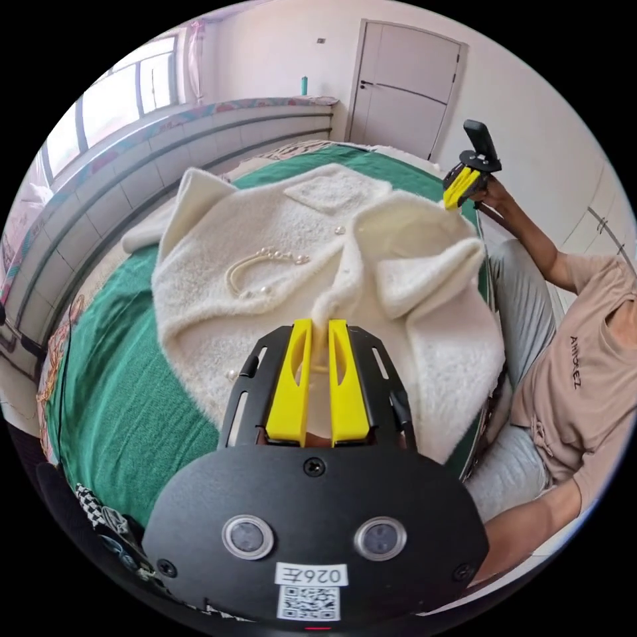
What's the depth to the spot at pixel column 435, row 418?
6.0 inches
Let me know the depth of the spot at pixel column 207, row 254.
9.8 inches
Which would the camera see as farther away: the spot at pixel column 187, row 238 or the spot at pixel column 347, row 399?
the spot at pixel column 187, row 238
Determine whether the spot at pixel column 173, row 428 is positioned at a distance of less than 4.6 inches from the camera. Write 1 for yes and 0 for no.
0
